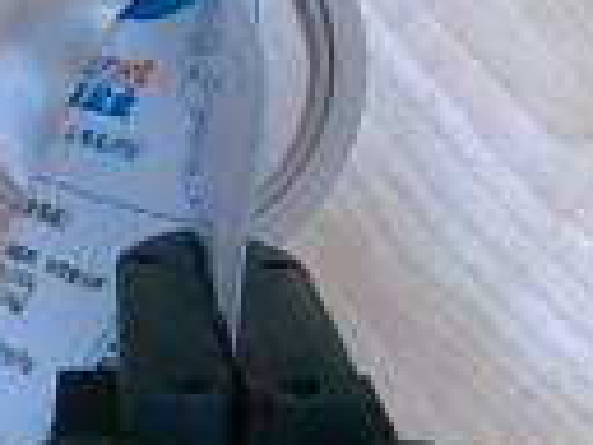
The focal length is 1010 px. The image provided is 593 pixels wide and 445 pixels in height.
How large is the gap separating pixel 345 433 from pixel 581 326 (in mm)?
222

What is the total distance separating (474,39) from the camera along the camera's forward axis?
0.286 m

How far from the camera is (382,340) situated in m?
0.276

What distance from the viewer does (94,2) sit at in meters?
0.179

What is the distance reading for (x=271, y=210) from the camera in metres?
0.177

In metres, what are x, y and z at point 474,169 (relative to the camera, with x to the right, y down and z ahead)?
(0.046, -0.014, 0.284)

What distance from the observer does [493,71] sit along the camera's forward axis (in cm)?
28.6

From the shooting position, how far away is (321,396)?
0.080 m

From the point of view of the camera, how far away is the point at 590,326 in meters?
0.290

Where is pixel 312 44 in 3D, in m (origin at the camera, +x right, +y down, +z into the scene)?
(0.002, -0.031, 0.181)

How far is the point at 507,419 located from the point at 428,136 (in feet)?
0.260

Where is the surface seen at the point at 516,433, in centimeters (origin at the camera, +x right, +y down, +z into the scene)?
(5.8, 5.7, 28.4)

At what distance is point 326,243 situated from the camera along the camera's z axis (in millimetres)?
274

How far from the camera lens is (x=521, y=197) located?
0.941ft
